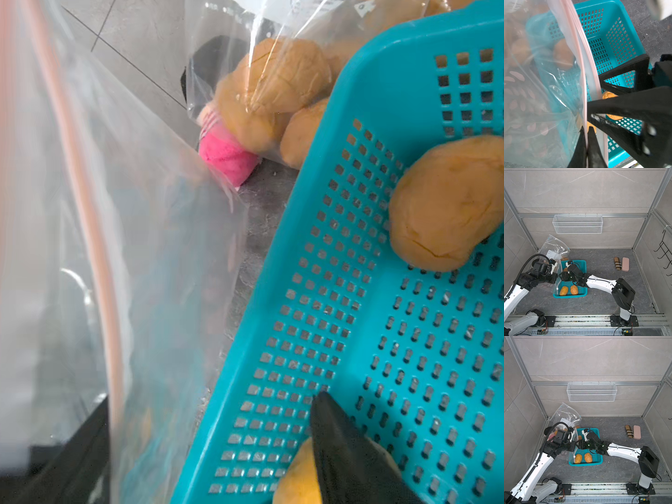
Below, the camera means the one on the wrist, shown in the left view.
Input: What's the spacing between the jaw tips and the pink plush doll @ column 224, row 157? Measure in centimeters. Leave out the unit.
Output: 28.5
